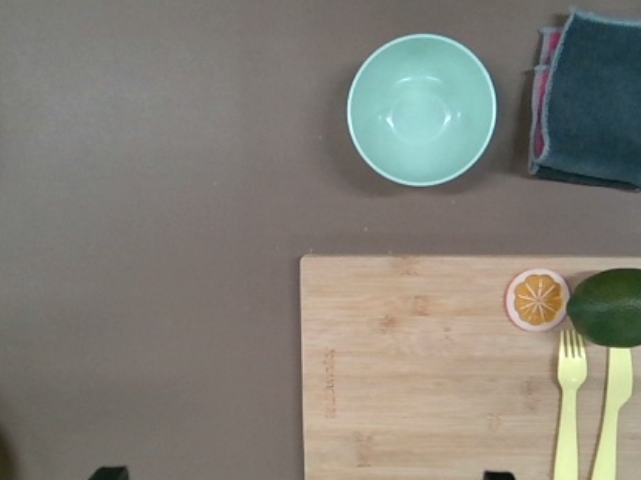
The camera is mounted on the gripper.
How far off is the point at (348, 304) from whoever took this picture?
(1) 110.9 centimeters (2) 222.1 centimeters (3) 55.3 centimeters
(3)
The point at (423, 133) closer than 100 centimeters to the lens?
(1) No (2) Yes
(2)
Depth to the point at (301, 64), please.
(1) 54.8 centimeters (2) 98.9 centimeters (3) 16.8 centimeters (4) 30.4 centimeters
(1)
If you measured straight from the point at (423, 133) to the point at (561, 408) with a ruler, what would you get?
(1) 132.6 centimeters (2) 61.5 centimeters (3) 28.5 centimeters (4) 13.2 centimeters
(3)
Tell me the distance from the camera to the point at (484, 397).
(1) 92.2 centimeters (2) 154.8 centimeters (3) 54.9 centimeters (4) 260.0 centimeters
(3)
